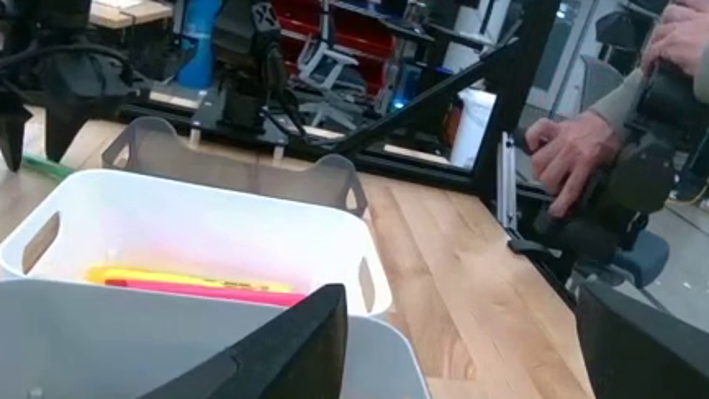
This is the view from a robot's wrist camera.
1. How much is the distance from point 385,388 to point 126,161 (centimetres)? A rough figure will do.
36 cm.
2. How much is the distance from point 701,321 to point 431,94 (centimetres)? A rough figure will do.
266 cm.
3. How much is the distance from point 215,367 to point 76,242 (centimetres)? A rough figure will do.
33 cm.
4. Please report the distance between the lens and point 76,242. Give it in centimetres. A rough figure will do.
36 cm.
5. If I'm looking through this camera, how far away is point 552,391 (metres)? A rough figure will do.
0.39 m.
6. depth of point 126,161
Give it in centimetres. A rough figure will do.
53 cm.
